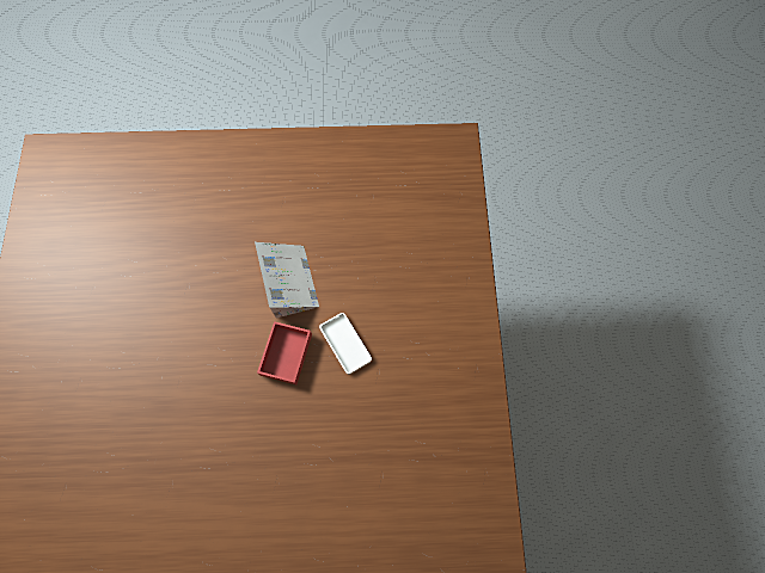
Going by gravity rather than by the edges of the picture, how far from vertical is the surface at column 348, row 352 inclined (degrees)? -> 90
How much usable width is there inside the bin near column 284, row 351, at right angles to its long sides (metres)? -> 0.05
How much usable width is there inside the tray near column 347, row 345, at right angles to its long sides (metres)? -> 0.04
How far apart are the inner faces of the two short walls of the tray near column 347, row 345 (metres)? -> 0.09
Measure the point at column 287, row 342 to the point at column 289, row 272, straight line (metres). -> 0.11
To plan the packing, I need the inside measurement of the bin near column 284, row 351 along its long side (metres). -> 0.08
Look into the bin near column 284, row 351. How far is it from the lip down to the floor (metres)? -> 0.02
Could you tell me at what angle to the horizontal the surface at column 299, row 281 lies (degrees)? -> 40
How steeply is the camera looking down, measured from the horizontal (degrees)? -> 71
